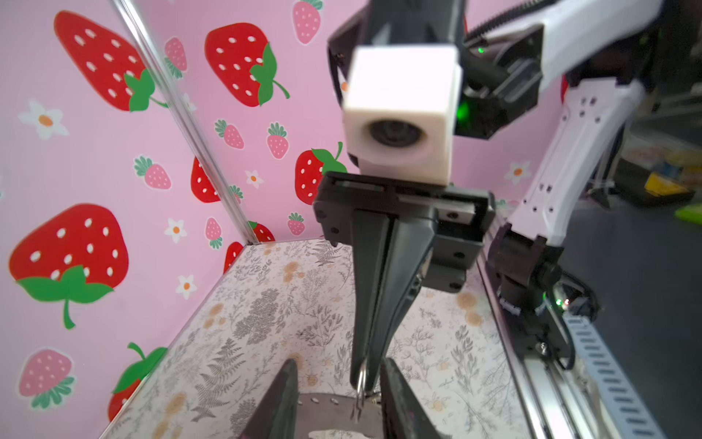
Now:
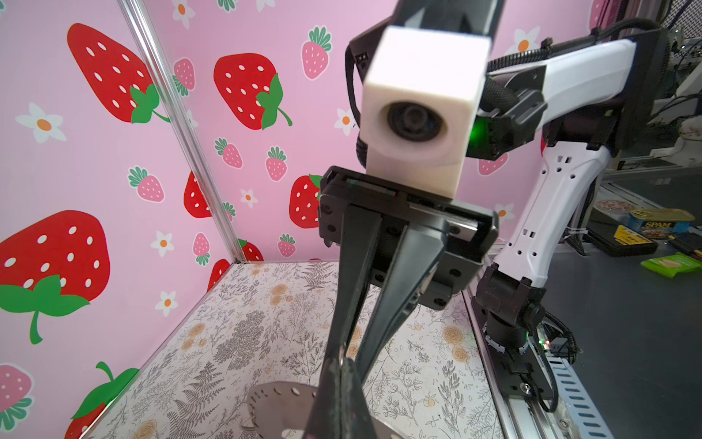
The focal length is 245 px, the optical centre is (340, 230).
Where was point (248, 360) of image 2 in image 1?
[265, 335]
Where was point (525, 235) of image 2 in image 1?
[541, 190]
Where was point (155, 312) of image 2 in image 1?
[176, 296]
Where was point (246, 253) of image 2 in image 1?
[257, 234]
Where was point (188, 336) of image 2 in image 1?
[208, 316]
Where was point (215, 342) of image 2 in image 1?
[234, 320]
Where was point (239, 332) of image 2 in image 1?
[255, 310]
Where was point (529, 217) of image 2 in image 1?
[546, 170]
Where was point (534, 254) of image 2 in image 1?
[551, 209]
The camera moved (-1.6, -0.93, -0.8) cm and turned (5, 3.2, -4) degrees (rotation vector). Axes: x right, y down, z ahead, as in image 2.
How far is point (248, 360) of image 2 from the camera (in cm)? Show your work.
Same point in image 1: (265, 335)
Lens distortion: small, but non-square pixels can throw off triangulation
Depth by eye: about 52.8 cm
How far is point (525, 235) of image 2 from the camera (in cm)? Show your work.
Same point in image 1: (541, 190)
Lens distortion: small
Corrected for the turn = (541, 190) rotated by (-5, -3.2, 4) degrees = (519, 226)
Parallax in y = 226 - 235 = -9 px, too small to triangulate
Depth by eye: about 37.1 cm
